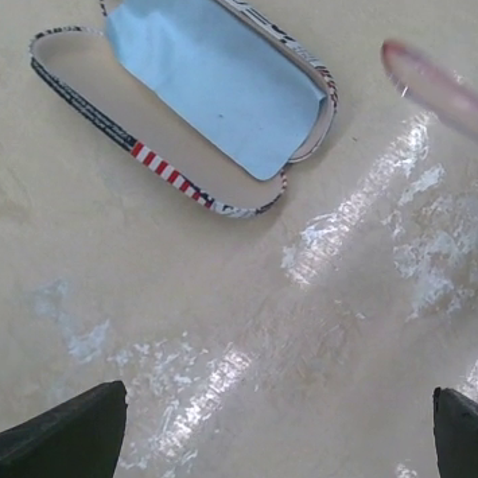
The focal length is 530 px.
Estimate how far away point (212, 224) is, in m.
0.322
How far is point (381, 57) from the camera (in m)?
0.316
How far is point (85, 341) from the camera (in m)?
0.326
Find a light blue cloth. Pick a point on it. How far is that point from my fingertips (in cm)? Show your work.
Where the fingertips would meet: at (277, 396), depth ≈ 14.8 cm
Light blue cloth: at (214, 70), depth ≈ 30.4 cm
Ahead = object depth - fingertip depth = 30.4 - 14.8 = 15.6 cm
Right of the fingertips ≈ -4.5 cm
Down from the fingertips ≈ -16.4 cm
Total distance = sqrt(ahead^2 + right^2 + down^2) = sqrt(15.6^2 + (-4.5)^2 + (-16.4)^2) = 23.1 cm
